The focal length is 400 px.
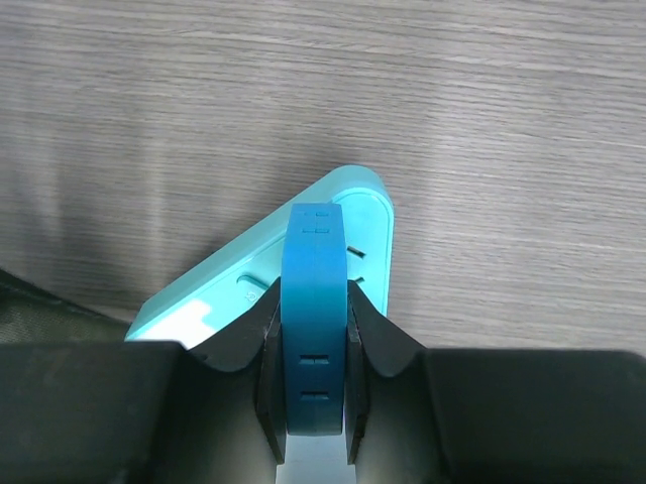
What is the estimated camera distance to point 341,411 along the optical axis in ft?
0.344

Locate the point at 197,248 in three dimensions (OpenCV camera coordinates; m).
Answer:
(-0.068, 0.004, 0.211)

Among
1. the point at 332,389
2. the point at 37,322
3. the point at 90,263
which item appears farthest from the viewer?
the point at 90,263

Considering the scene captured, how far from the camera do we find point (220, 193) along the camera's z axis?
20.4 centimetres

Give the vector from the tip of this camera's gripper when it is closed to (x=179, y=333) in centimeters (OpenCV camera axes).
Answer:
(-5.8, 2.0, 1.6)

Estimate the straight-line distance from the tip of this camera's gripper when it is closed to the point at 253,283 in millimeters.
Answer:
25

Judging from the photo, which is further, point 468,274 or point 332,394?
point 468,274

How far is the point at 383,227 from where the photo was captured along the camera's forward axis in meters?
0.144

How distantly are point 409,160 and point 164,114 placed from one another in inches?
4.90

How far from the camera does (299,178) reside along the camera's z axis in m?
0.201

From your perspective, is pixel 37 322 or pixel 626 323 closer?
pixel 37 322

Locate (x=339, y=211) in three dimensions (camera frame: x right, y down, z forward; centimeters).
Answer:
(0.5, -1.0, 12.6)

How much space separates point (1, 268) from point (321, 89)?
18.3cm

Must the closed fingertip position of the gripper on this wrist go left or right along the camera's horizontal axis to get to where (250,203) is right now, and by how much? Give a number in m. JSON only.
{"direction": "left", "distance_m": 0.035}

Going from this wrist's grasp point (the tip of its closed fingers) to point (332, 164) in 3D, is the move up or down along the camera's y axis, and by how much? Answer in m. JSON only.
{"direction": "up", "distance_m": 0.057}

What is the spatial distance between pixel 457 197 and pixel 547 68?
73mm

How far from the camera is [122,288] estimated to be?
218 millimetres

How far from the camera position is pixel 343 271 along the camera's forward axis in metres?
0.099

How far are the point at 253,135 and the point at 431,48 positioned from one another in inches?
3.73

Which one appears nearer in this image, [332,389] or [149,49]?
[332,389]

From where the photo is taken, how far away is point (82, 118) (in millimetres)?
197

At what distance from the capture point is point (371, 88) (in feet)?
0.625

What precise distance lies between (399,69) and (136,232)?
158 mm

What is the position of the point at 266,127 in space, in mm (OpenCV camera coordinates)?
(-29, -57, 196)

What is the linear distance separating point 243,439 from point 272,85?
167mm

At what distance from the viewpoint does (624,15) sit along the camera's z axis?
18.1cm

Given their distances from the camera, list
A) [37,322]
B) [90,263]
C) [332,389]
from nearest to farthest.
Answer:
1. [332,389]
2. [37,322]
3. [90,263]
